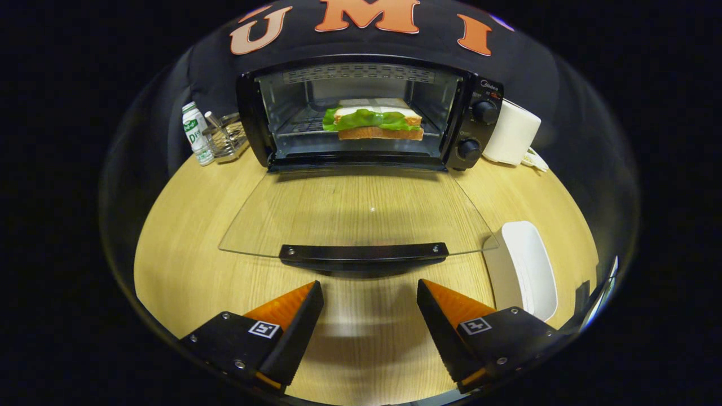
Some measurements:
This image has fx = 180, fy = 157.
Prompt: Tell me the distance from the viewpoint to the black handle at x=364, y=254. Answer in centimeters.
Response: 13.6cm.

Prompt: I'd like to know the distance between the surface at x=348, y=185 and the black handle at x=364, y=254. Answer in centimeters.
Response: 13.2cm.

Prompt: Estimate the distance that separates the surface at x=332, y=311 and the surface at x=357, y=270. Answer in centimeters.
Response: 5.7cm.

